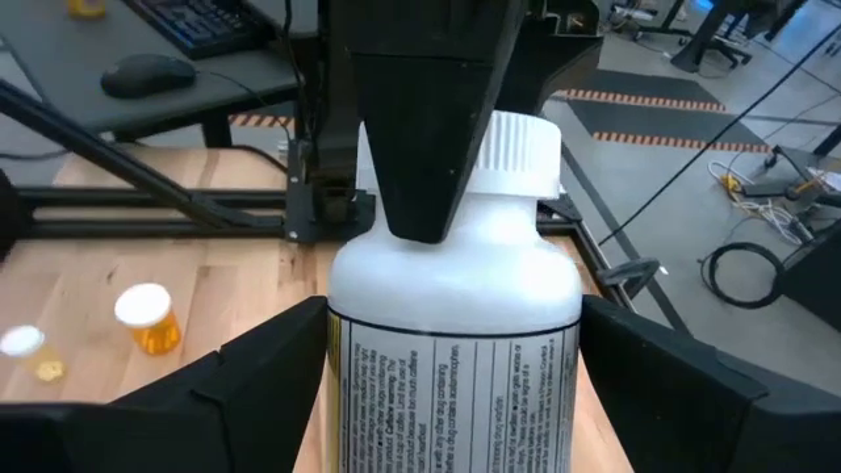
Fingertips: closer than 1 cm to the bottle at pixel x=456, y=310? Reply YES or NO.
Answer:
NO.
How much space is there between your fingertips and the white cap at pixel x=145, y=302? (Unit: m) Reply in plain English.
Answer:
From the fingertips, the distance to the white cap at pixel x=145, y=302 comes to 0.387 m.
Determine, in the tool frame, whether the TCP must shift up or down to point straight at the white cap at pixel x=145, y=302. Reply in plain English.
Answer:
In the tool frame, the vertical direction toward the white cap at pixel x=145, y=302 is down.
